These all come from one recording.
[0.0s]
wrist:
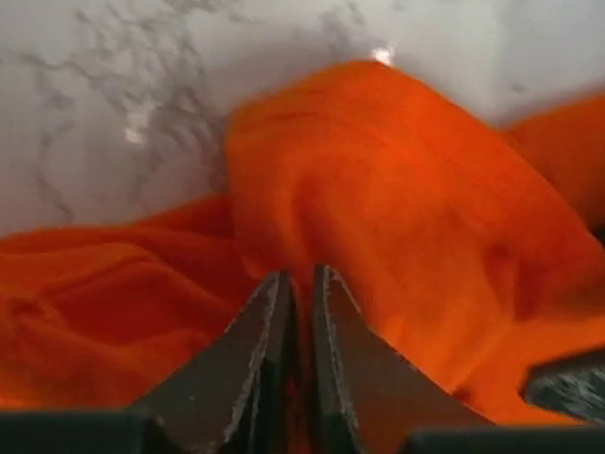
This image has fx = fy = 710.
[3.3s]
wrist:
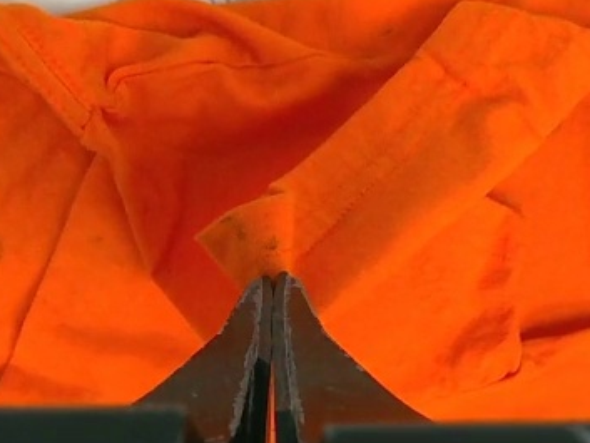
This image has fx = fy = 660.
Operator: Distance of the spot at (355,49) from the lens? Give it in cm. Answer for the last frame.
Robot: Depth: 23.5 centimeters.
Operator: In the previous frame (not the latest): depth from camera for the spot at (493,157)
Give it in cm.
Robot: The camera is 19.6 centimeters from the spot at (493,157).
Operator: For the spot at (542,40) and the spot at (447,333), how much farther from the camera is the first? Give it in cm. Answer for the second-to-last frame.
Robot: The spot at (542,40) sits 3.5 centimeters further back.
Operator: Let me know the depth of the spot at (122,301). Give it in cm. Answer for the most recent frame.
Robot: That's 22.0 centimeters.
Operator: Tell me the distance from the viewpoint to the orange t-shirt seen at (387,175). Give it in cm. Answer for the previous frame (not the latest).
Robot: It's 17.6 centimeters away.
